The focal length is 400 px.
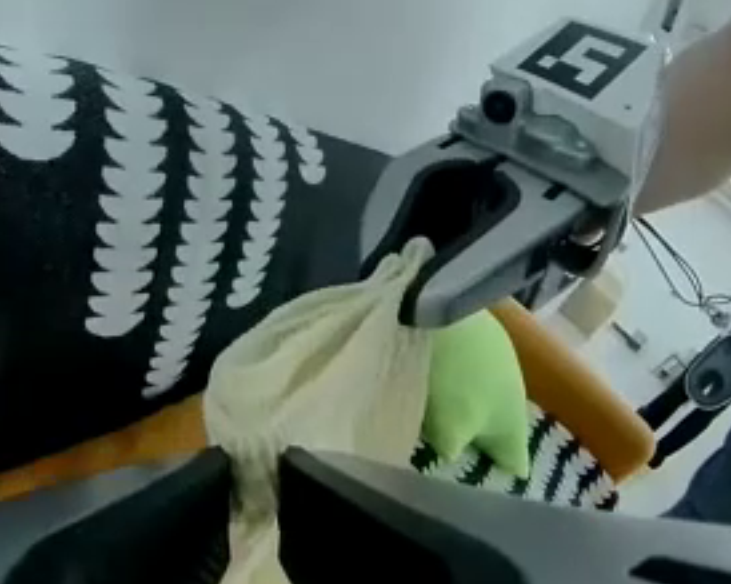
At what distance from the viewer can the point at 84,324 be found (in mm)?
227

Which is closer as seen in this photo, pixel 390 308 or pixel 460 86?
pixel 390 308

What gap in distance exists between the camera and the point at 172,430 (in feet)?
0.84

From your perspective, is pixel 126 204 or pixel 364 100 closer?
pixel 126 204

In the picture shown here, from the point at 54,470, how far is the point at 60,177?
18.4 cm

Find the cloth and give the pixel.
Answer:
(329,390)

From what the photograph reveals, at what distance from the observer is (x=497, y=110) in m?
0.20

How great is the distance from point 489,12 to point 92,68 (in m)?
0.61

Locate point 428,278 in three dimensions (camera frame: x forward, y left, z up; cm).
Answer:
(16.8, -2.5, 0.5)

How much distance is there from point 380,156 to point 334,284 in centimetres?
19.2

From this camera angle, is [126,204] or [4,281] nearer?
[4,281]

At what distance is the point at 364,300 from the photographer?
15.1 cm

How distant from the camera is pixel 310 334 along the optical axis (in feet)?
0.43

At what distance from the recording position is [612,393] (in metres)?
0.76

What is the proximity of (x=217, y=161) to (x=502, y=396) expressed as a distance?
489 mm

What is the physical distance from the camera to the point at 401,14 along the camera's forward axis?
16.40 inches

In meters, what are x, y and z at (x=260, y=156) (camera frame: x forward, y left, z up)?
(0.313, 0.084, 0.114)

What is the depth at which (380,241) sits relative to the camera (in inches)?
7.22
